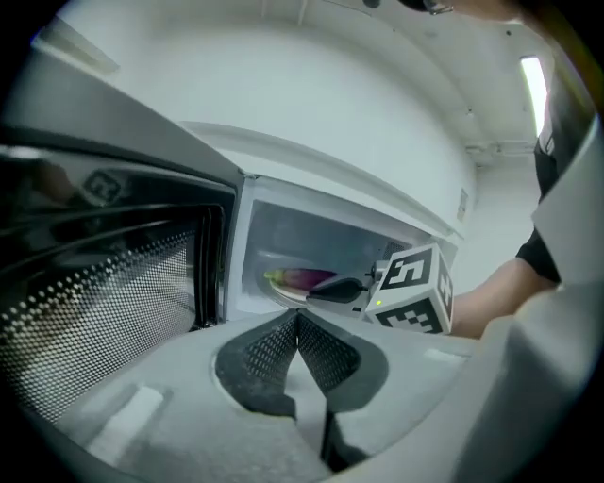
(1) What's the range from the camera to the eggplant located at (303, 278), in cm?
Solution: 28.2 centimeters, roughly.
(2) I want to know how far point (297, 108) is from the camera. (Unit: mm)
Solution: Point (297, 108) sits about 915 millimeters away.
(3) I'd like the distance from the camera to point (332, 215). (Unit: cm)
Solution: Its depth is about 19.1 centimeters.
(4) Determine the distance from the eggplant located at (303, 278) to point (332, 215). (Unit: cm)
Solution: I get 15.0 centimeters.
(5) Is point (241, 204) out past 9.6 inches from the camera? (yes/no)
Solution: no
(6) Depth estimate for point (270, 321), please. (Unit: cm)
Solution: Point (270, 321) sits about 8.3 centimeters away.
